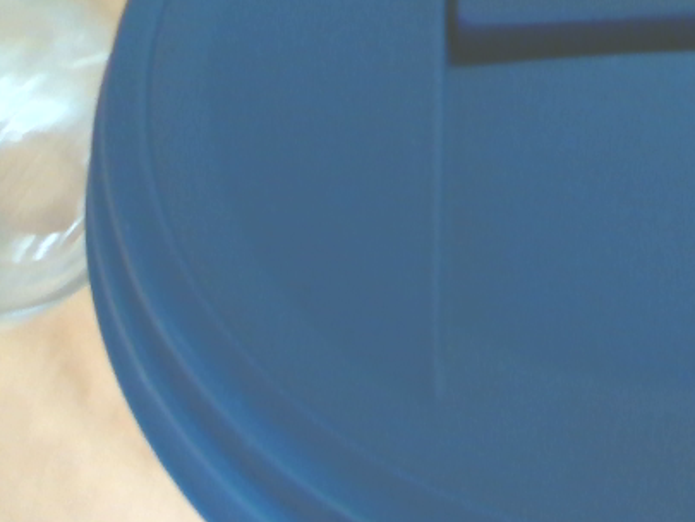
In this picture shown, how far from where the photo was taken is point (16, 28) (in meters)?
0.400

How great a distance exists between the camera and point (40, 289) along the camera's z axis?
15.96 inches

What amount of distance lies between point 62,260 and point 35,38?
8.3 cm

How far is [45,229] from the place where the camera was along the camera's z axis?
405mm

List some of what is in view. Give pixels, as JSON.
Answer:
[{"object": "dark blue lid", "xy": [531, 268]}]

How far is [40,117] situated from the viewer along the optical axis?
0.403m

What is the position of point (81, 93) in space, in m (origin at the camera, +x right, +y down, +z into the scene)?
(-0.101, -0.063, 0.405)

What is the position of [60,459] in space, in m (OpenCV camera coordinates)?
(-0.112, 0.078, 0.410)

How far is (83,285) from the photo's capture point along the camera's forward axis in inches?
16.08

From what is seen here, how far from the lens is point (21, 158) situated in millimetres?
403

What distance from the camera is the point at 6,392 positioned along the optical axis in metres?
0.406

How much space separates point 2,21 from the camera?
0.399m
